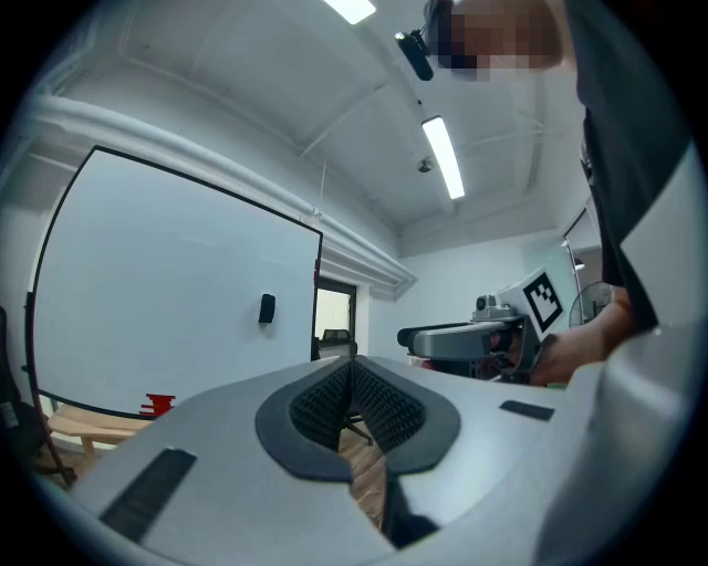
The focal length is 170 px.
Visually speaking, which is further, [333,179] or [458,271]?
[458,271]

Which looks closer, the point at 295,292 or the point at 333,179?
the point at 295,292

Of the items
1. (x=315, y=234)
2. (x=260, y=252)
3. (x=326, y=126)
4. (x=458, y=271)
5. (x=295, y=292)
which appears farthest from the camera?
(x=458, y=271)

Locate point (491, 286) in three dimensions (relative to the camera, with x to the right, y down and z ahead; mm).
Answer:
(2438, 116, 2461)

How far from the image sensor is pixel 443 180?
7.644 ft

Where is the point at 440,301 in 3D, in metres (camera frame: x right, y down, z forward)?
(1.655, 0.399, 2.952)

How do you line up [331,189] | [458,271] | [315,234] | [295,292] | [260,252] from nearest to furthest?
[260,252] → [295,292] → [315,234] → [331,189] → [458,271]

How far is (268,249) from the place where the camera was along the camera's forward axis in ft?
2.316

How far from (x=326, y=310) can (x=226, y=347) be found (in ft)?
6.522

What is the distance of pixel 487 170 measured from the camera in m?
2.092

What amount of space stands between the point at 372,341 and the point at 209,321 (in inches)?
96.81

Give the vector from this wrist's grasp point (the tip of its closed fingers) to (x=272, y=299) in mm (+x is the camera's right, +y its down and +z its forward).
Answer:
(-345, 24, 541)

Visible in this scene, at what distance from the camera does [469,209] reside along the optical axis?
9.707 ft

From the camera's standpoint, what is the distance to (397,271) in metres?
2.829

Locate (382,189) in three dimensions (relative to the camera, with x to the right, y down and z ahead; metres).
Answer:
(0.506, -1.627, 2.744)

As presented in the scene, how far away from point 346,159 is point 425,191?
5.065 ft

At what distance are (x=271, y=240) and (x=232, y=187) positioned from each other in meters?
0.553

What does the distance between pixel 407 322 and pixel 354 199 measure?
8.339ft

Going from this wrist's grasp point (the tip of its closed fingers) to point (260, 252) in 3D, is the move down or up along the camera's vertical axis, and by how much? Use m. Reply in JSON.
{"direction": "up", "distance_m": 0.176}

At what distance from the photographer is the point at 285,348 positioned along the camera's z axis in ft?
2.275

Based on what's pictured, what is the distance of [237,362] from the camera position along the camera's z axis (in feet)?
1.721

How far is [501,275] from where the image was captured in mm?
2392

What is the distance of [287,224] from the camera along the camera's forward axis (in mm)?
795

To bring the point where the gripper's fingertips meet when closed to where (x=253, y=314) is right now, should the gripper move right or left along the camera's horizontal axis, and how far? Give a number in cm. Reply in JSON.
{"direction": "left", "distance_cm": 41.7}

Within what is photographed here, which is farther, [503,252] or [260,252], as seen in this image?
[503,252]

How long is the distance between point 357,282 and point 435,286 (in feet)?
5.205

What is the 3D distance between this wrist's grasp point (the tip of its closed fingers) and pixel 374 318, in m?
2.768
